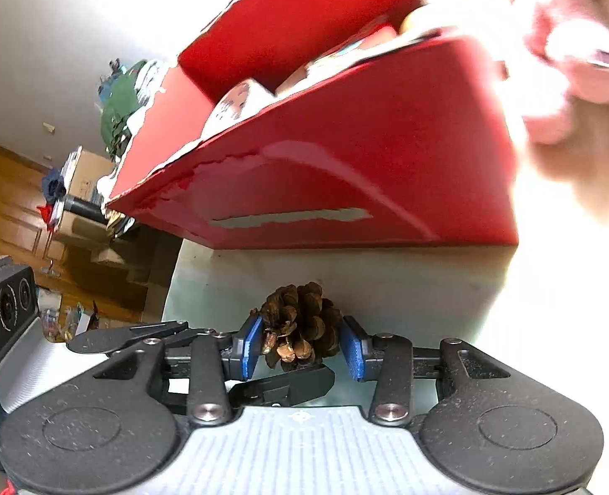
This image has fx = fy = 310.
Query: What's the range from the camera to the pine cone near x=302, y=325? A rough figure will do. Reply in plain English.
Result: In camera coordinates, the pine cone near x=302, y=325 has a depth of 139 millimetres.
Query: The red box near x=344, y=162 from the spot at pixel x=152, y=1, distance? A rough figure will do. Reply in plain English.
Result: The direct distance between the red box near x=344, y=162 and the spot at pixel x=152, y=1 works out to 860 millimetres.
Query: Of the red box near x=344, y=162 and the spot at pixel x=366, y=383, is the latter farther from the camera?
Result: yes
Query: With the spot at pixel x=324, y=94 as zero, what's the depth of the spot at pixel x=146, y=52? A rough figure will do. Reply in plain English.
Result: Depth-wise, the spot at pixel x=146, y=52 exceeds the spot at pixel x=324, y=94 by 665 millimetres.
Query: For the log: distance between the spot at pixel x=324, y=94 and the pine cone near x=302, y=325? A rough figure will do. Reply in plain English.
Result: The real-world distance between the spot at pixel x=324, y=94 and the pine cone near x=302, y=325 is approximately 98 millimetres.
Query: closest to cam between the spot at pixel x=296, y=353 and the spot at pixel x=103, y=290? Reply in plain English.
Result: In the comparison between the spot at pixel x=296, y=353 and the spot at pixel x=103, y=290, the closer to the camera is the spot at pixel x=296, y=353.
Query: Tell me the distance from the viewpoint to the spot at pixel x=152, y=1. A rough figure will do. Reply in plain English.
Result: The range from the camera to the spot at pixel x=152, y=1 is 550 millimetres.
